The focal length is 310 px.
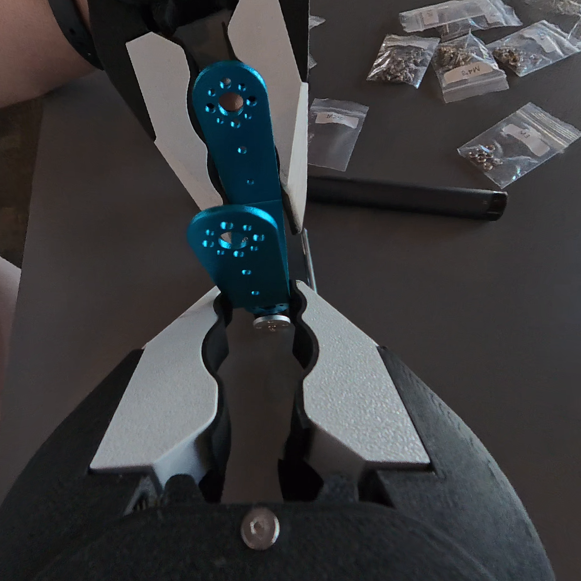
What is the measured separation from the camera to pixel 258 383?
0.530ft

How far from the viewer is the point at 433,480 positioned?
2.38 inches

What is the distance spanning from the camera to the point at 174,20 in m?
0.15

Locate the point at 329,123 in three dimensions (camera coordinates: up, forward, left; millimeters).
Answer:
(119, 238, -27)

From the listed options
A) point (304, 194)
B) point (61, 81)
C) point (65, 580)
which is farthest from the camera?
point (61, 81)

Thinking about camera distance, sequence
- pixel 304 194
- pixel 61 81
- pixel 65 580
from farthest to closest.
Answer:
pixel 61 81, pixel 304 194, pixel 65 580

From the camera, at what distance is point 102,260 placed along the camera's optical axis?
195 mm

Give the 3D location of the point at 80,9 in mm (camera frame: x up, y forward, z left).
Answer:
(182, 205, 137)

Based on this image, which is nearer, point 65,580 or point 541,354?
point 65,580

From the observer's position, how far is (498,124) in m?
0.23

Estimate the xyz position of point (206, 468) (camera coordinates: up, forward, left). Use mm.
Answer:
(-43, 71, 21)

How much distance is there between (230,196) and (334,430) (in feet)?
0.33

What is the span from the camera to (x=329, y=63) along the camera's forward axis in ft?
0.87

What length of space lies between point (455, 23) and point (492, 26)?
2.7cm

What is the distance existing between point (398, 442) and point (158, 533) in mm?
50

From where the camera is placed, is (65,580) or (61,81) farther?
(61,81)

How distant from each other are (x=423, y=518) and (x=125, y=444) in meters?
0.06

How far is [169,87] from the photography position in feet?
0.47

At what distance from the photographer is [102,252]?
0.20 meters

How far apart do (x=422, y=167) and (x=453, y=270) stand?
0.249 ft

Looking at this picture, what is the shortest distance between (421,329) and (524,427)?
0.205 feet

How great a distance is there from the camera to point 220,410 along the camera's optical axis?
72mm
